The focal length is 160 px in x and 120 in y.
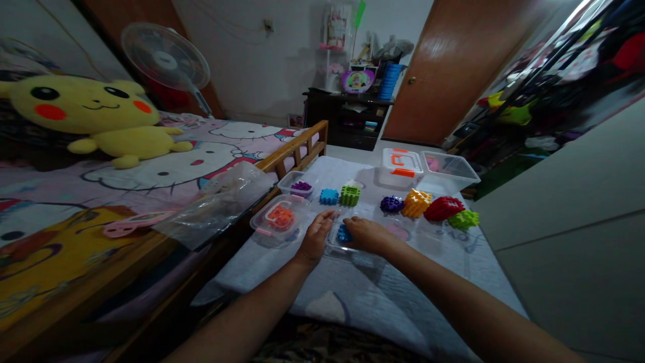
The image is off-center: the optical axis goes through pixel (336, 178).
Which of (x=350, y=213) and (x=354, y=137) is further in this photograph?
(x=354, y=137)

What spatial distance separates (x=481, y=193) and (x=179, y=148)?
2.163 meters

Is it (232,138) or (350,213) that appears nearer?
(350,213)

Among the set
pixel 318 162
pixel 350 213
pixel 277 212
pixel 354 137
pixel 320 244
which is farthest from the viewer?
pixel 354 137

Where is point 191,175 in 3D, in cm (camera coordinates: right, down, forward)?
(-62.2, -1.9, 67.4)

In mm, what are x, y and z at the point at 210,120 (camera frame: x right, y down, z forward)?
(-951, -586, 1185)

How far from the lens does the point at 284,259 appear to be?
1.141ft

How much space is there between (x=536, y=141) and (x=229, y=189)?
1.656 m

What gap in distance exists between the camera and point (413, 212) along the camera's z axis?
18.27 inches

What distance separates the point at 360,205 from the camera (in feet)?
1.657

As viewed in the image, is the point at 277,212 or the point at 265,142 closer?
the point at 277,212

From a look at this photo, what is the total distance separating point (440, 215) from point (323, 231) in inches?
13.39

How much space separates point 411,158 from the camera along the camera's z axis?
0.605 meters

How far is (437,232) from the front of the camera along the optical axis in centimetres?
44.2

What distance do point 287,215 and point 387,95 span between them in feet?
6.144

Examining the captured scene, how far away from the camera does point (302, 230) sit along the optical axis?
415mm

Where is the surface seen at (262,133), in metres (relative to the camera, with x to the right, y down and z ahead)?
(-0.497, -0.411, 1.062)

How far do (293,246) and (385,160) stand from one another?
0.458 metres

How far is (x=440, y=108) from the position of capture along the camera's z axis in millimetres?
1897

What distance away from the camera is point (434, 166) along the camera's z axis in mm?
1251

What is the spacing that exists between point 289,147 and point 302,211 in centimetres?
37.2

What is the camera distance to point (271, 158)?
55.6cm

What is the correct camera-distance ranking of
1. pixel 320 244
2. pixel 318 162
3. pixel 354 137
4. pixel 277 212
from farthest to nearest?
pixel 354 137 → pixel 318 162 → pixel 277 212 → pixel 320 244
